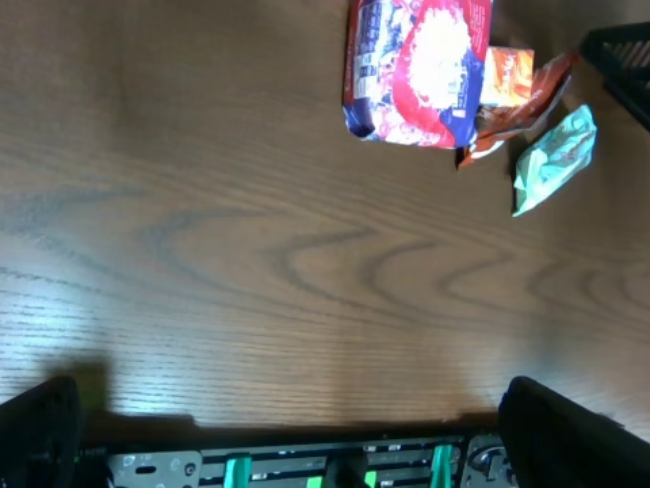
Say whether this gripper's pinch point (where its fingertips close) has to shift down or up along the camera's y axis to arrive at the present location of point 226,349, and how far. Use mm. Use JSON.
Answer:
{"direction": "down", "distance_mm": 59}

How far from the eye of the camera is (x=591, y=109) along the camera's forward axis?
21.84 inches

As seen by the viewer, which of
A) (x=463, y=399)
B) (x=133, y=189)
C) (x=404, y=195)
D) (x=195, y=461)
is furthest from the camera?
(x=463, y=399)

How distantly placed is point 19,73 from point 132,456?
0.295m

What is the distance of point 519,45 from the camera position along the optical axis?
19.25 inches

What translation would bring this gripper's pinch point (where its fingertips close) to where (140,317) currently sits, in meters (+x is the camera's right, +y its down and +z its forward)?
(-0.142, 0.026, 0.252)

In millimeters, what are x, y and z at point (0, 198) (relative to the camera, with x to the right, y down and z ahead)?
(-230, -32, 292)

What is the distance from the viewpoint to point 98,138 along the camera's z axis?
12.44 inches

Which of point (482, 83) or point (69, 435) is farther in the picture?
point (482, 83)

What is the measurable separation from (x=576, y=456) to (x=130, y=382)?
0.350m

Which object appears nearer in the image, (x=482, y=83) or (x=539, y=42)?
(x=482, y=83)

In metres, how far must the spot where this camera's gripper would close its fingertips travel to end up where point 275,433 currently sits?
0.358

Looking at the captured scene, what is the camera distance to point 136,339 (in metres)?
0.348

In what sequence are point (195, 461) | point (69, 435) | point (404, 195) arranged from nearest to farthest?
point (69, 435) → point (195, 461) → point (404, 195)

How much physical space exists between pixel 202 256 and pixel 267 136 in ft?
0.384

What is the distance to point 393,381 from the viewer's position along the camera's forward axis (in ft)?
1.554

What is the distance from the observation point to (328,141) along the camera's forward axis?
1.321 ft

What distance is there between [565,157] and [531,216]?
0.075 m

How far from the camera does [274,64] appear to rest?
0.371m

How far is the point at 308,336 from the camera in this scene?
42.0 cm

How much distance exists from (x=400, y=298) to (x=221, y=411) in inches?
8.20

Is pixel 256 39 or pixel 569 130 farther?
pixel 569 130

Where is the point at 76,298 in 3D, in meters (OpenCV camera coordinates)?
(-0.192, 0.042, 0.323)

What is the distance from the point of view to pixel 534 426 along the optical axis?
86mm

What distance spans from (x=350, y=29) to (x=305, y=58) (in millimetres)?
49

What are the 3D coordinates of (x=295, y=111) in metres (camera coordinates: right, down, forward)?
(-0.026, -0.116, 0.385)

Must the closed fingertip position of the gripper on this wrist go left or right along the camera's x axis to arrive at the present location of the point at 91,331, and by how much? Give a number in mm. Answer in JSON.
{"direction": "left", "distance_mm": 176}
